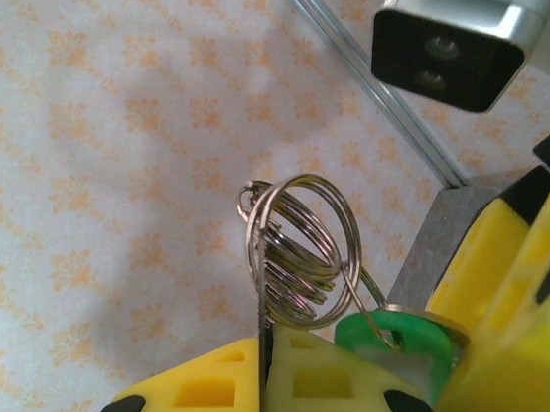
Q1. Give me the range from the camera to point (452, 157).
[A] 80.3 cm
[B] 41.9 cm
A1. A

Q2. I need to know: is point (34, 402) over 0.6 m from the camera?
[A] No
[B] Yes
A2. A

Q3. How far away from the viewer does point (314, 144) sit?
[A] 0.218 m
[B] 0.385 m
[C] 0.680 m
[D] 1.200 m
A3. C

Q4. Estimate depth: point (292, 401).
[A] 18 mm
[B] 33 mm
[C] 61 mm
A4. C

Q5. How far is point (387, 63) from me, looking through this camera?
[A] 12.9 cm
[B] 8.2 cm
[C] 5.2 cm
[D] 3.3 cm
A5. A

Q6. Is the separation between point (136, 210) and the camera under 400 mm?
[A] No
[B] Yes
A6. A

